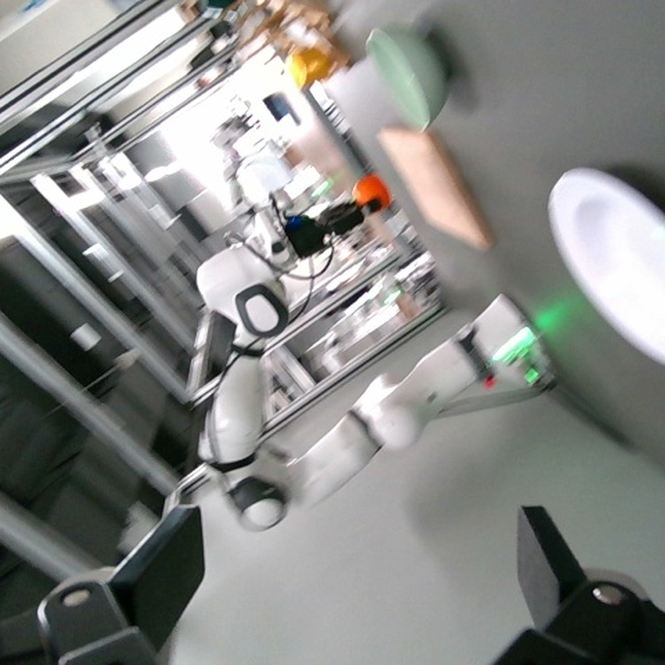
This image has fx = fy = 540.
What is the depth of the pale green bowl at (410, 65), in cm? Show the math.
Physical size: about 11.6 cm
Opposite edges: (388, 26), (437, 113)
Size in pixels = sqrt((437 - 388)^2 + (113 - 26)^2) = 100 px
Distance = focal length * physical size / size in pixels = 540 * 11.6 / 100 = 62.6 cm
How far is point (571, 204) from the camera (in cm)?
52.7
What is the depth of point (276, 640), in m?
1.113
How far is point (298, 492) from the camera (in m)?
1.106
